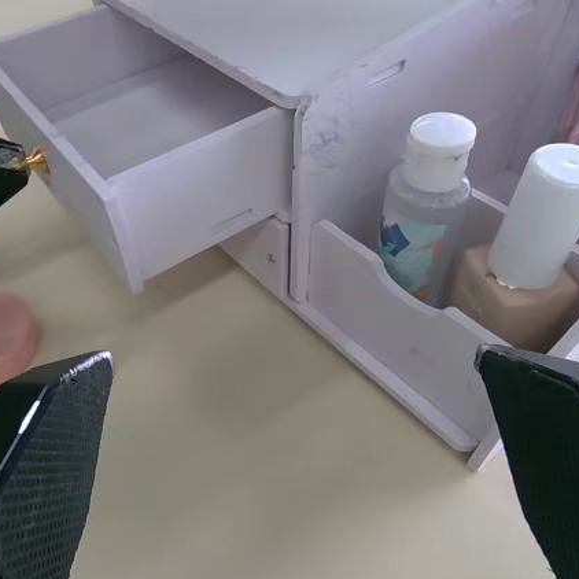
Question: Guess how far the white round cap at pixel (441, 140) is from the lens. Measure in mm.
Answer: Maybe 190 millimeters.

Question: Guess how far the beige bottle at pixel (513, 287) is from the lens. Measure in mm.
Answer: Maybe 193 millimeters.

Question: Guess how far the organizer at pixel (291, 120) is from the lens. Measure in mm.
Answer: Maybe 207 millimeters.

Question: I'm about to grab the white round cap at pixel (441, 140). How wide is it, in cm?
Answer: About 2.2 centimeters across.

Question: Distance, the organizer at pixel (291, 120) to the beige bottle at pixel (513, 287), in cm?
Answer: Approximately 10.4 centimeters.

